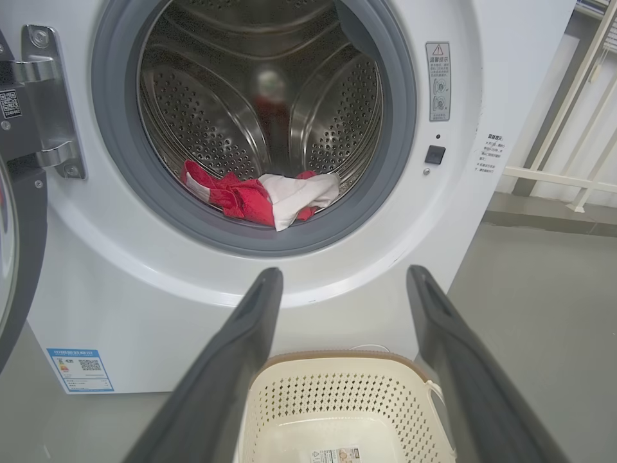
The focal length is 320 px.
Q: Which is nearer to the camera, would you say: the point at <156, 157> or the point at <99, 433>? Answer in a sentence.
A: The closer one is the point at <156, 157>.
Q: Which is nearer to the camera, would you say: the point at <553, 231> or the point at <585, 375>? Answer in a sentence.
A: The closer one is the point at <585, 375>.
Q: Which is nearer to the camera, would you say: the point at <561, 144> or the point at <445, 89>? Answer in a sentence.
A: The closer one is the point at <445, 89>.
